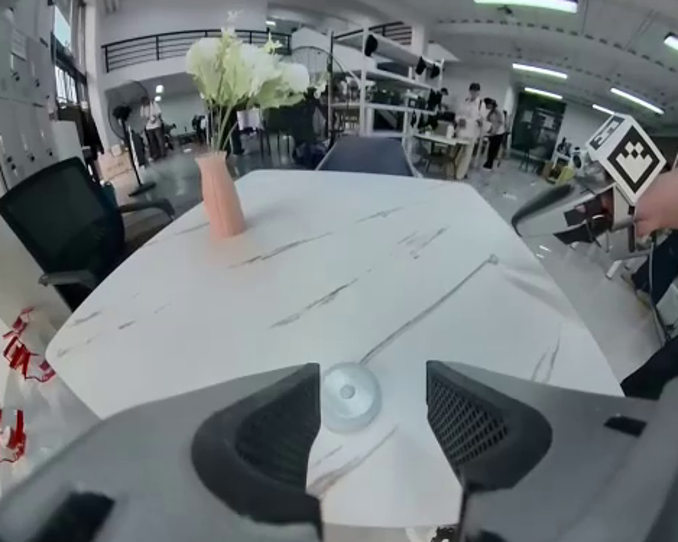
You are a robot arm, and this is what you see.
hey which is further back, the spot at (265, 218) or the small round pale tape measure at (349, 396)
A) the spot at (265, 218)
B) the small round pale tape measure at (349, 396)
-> A) the spot at (265, 218)
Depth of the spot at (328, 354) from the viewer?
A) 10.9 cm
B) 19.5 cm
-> B) 19.5 cm
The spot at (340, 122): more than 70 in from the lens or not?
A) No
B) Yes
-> B) Yes
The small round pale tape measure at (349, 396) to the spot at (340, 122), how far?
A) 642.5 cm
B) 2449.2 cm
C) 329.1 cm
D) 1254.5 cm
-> C) 329.1 cm
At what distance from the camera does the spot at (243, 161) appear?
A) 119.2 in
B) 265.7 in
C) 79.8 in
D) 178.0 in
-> A) 119.2 in
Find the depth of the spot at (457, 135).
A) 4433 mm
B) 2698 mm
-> B) 2698 mm
